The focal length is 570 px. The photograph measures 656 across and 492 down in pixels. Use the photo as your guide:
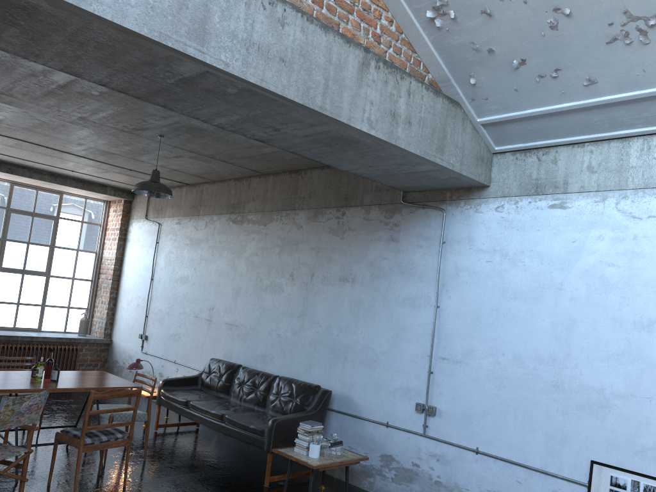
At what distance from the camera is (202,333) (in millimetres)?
9247

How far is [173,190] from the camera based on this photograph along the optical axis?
10.6 meters

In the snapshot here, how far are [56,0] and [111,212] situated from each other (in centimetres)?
978

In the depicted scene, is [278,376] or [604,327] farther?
[278,376]

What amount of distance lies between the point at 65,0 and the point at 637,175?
14.8 ft

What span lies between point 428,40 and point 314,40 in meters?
1.34

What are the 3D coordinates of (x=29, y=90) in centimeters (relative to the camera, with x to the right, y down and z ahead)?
(-312, -163, 593)

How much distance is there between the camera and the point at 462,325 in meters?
5.86

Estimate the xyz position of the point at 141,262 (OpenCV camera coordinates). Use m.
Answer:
(-3.66, 0.32, 11.14)

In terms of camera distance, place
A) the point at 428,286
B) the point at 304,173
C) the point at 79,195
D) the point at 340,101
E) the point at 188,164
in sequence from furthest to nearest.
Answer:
the point at 79,195
the point at 188,164
the point at 304,173
the point at 428,286
the point at 340,101

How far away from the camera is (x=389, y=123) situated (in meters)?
4.73

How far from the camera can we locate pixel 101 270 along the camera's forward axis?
1205 centimetres

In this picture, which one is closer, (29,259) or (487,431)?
(487,431)

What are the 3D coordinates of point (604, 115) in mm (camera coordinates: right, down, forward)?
(2383, -1124, 4898)

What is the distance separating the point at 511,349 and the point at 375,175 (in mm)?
2204

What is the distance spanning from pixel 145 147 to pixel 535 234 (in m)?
5.26

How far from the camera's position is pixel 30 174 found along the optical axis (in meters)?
10.4

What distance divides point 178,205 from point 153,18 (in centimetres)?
740

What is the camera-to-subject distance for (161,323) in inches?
403

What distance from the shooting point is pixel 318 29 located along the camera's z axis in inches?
164

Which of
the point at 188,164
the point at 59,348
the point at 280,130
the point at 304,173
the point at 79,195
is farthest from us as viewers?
the point at 79,195

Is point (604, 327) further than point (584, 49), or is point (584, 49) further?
point (604, 327)

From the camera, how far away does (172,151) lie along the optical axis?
7932mm
